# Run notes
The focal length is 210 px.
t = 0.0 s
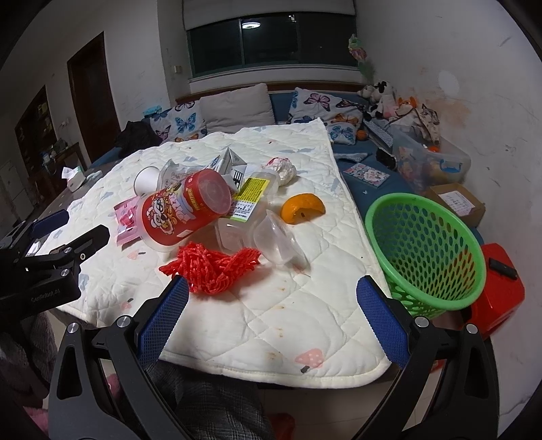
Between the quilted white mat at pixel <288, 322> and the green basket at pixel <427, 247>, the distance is 408 mm.
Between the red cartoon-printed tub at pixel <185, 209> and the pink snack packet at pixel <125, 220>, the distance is 197 mm.
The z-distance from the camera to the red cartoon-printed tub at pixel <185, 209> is 211 mm.
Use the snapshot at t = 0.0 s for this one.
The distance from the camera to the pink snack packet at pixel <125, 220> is 309 mm.
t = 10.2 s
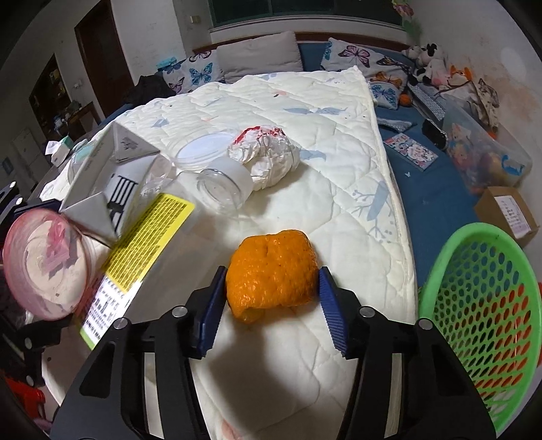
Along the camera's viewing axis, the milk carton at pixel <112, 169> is 90 mm out.
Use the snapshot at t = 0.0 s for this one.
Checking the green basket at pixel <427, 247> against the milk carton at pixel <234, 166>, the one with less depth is the milk carton.
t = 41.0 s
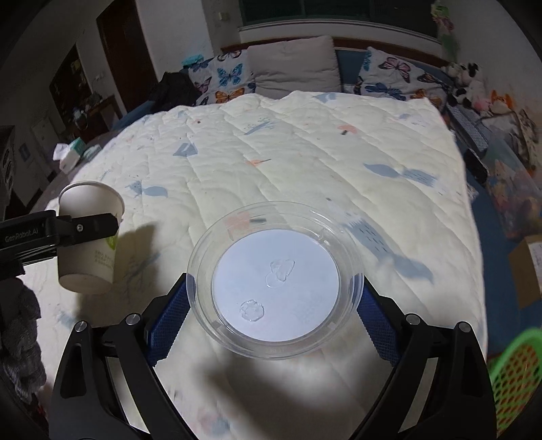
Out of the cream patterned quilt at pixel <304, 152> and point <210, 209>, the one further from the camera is the cream patterned quilt at pixel <304, 152>.
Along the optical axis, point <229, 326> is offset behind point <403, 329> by 37 mm.
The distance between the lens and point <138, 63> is 1462 mm.
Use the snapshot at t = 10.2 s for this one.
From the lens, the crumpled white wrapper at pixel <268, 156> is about 156 mm away.
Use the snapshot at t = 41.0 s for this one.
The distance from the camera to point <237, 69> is 1209 mm.
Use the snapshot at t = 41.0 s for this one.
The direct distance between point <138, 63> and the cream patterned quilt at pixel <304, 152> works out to 2582 mm.
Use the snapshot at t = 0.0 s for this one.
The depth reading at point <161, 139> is 1641 mm.
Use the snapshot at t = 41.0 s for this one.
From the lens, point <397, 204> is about 172 mm away.
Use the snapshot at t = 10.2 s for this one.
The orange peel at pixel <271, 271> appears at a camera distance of 102 mm.
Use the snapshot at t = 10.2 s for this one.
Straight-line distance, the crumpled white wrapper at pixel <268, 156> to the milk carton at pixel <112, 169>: 112 mm.
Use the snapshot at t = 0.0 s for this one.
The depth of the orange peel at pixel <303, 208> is 291 mm.
